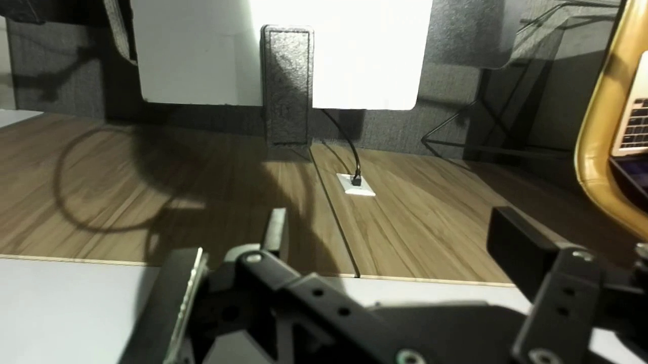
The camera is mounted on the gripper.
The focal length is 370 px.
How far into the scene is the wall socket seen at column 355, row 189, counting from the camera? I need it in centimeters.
101.7 cm
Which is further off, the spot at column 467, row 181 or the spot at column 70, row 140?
The spot at column 467, row 181
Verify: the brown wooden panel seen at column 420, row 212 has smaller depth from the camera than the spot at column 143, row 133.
Yep
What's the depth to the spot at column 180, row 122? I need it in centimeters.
132.0 cm
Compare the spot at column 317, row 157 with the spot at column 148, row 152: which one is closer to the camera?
The spot at column 148, row 152
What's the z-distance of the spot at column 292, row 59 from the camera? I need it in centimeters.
36.5 cm
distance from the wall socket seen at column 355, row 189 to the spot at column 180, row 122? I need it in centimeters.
70.9 cm
